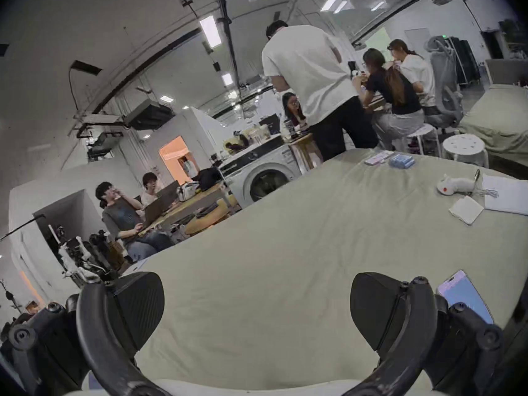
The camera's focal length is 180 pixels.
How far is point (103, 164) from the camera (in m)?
4.311
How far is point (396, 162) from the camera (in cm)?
59.1
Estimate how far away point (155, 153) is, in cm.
584.4
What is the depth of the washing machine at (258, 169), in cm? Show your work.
True size ~ 59.1 cm
Edge pixels: (229, 187), (291, 151)
Size in the image = sqrt((291 - 229)**2 + (187 - 151)**2) = 72 px
Distance = focal length * true size / size in the image = 180 * 59.1 / 72 = 147.8 cm
